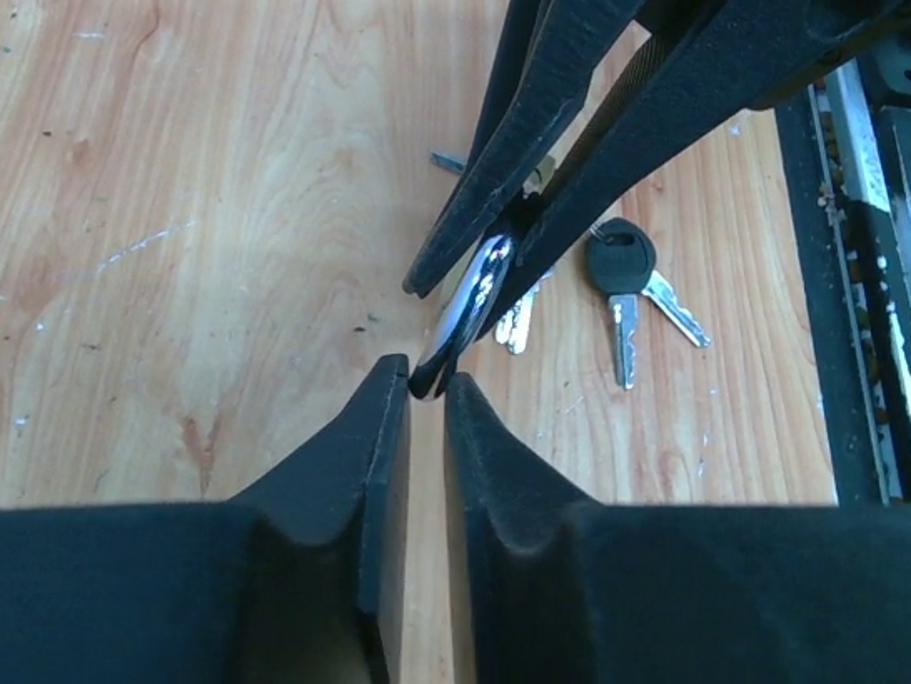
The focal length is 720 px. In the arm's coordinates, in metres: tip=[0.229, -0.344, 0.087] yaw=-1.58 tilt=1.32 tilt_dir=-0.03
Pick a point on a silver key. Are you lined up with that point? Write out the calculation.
Silver key: at (659, 292)
Going straight down, the gripper lands at: (426, 380)
Error right in the image ~ 0.086 m
Error up in the image ~ 0.061 m
Image right, in the arm's axes = (cos(yaw), sin(yaw)) = (cos(-1.58), sin(-1.58)) = (-0.009, -1.000)
Image up, in the arm's axes = (-sin(yaw), cos(yaw)) = (1.000, -0.009)
Move = error right * image right + error up * image up = 0.086 * (-0.009, -1.000) + 0.061 * (1.000, -0.009) = (0.060, -0.087) m
Goal = tip + move = (0.229, -0.344) + (0.060, -0.087) = (0.289, -0.431) m
Length of the move = sqrt(0.060**2 + (-0.087)**2) = 0.106 m
Lined up (within 0.02 m)? 0.106 >= 0.02, so no
